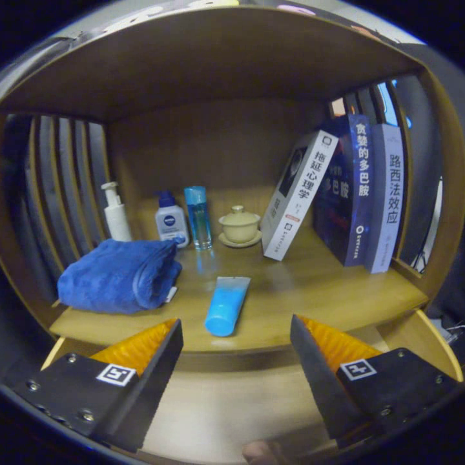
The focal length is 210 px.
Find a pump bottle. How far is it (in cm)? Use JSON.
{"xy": [116, 213], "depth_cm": 39.1}
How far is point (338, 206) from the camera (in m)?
0.316
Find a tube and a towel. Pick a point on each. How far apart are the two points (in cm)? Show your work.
Tube: pixel (226, 305), depth: about 21.4 cm
Towel: pixel (119, 276), depth: about 23.7 cm
Offset across the image: about 14.1 cm
Depth offset = 23.7 - 21.4 = 2.3 cm
Distance = sqrt(offset across the image^2 + depth offset^2) = sqrt(14.1^2 + 2.3^2) = 14.3 cm
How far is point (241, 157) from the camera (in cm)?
44.2
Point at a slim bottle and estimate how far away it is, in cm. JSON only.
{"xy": [197, 217], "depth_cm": 42.1}
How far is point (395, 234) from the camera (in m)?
0.247
